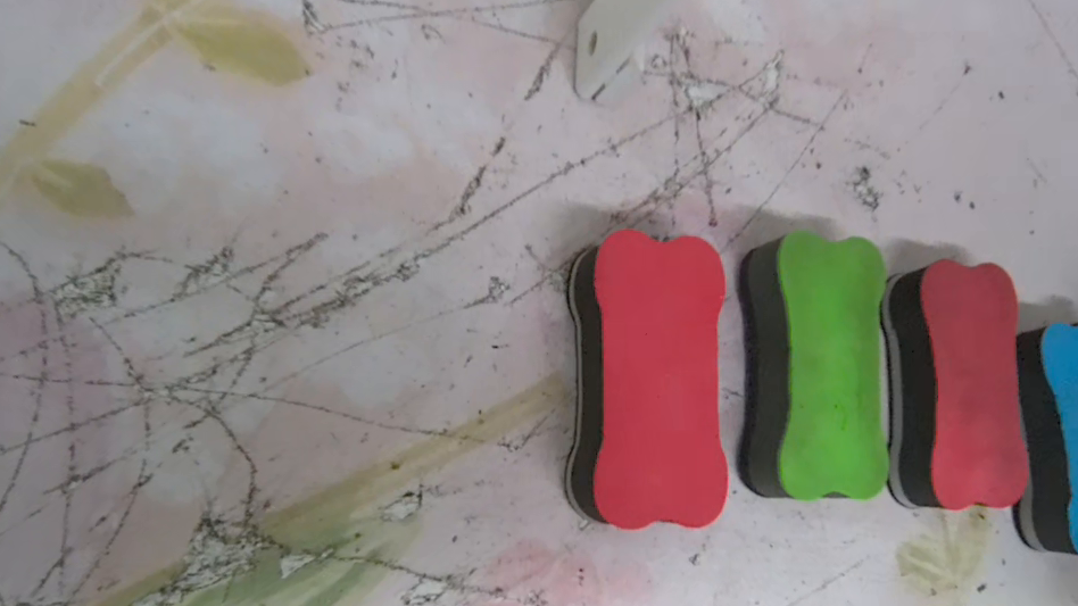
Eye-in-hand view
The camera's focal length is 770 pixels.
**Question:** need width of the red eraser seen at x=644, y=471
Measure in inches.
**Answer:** 1.4 inches

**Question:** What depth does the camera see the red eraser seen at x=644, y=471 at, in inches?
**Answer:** 7.6 inches

